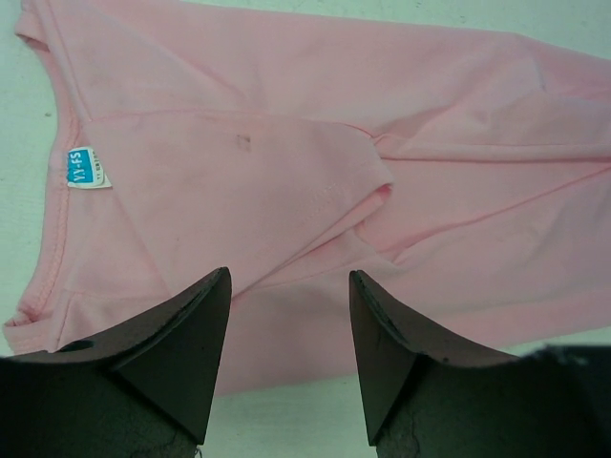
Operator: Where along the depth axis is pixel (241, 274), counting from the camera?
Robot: Pixel (241, 274) appears at a camera distance of 23.9 centimeters.
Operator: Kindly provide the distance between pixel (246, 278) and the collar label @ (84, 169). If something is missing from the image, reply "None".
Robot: As the crow flies, pixel (246, 278) to the collar label @ (84, 169) is 12.0 centimeters.
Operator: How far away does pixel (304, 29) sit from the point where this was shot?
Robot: Relative to the camera, pixel (304, 29) sits at a depth of 26.6 centimeters.
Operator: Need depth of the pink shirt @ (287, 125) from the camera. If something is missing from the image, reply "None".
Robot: The pink shirt @ (287, 125) lies at roughly 25.6 centimeters from the camera.
